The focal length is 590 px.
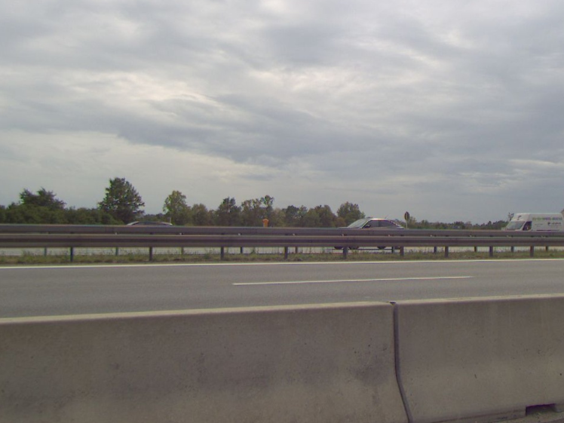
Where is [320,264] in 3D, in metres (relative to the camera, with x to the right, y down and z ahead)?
(1.01, 1.30, 15.14)

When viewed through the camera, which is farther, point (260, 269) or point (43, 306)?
point (260, 269)

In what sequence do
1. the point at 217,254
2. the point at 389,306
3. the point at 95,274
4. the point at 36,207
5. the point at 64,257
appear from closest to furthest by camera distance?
the point at 389,306, the point at 95,274, the point at 64,257, the point at 217,254, the point at 36,207

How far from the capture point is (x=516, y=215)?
50.6 meters

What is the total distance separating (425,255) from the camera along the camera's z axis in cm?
1883

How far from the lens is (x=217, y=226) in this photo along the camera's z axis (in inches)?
664

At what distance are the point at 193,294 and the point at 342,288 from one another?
2.79 meters

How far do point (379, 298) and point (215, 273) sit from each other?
420cm

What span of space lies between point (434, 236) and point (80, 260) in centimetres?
1110

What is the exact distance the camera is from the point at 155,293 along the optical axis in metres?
9.89

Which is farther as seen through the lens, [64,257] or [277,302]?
[64,257]

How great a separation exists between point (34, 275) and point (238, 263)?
15.6 feet

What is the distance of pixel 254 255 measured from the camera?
17.2m

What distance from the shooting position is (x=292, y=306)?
8.83 m

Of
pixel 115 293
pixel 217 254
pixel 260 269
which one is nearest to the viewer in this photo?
pixel 115 293

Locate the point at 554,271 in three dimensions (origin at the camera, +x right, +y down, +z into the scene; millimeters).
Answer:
(6940, 1467, 14649)

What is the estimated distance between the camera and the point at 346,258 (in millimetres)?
17060

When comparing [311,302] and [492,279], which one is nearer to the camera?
[311,302]

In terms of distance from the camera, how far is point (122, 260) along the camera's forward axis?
15006 millimetres

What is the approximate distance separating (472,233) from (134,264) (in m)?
11.8

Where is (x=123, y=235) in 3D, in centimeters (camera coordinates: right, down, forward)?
(-411, 59, 1564)

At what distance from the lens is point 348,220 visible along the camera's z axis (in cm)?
2100

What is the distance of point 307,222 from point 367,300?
451 inches
